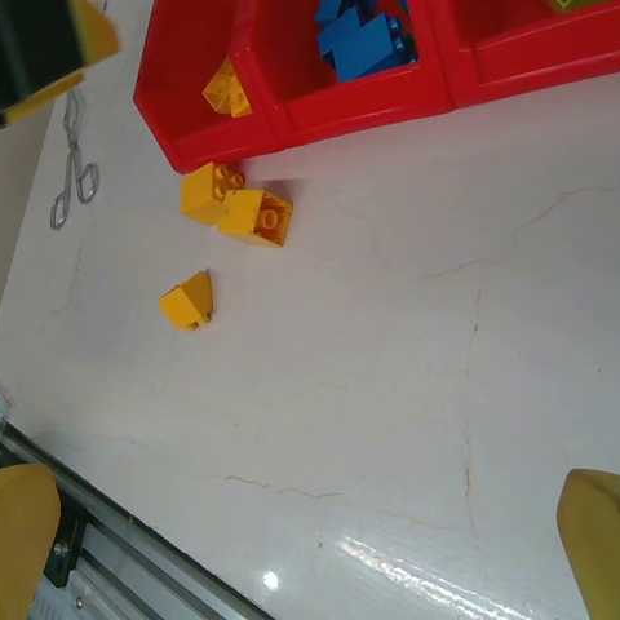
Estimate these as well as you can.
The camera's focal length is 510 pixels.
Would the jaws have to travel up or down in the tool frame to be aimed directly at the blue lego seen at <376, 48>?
Up
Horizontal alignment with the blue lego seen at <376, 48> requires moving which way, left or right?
Right
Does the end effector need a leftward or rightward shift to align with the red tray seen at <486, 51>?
Right
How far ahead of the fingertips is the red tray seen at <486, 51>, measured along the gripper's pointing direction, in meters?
0.198 m
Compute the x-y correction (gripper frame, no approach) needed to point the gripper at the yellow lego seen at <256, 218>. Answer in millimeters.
Left: 34 mm / down: 26 mm
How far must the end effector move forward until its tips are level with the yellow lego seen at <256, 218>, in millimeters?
263 mm
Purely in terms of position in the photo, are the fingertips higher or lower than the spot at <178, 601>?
Higher
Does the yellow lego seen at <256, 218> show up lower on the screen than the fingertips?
No
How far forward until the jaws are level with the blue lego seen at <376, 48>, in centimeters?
26.4 cm
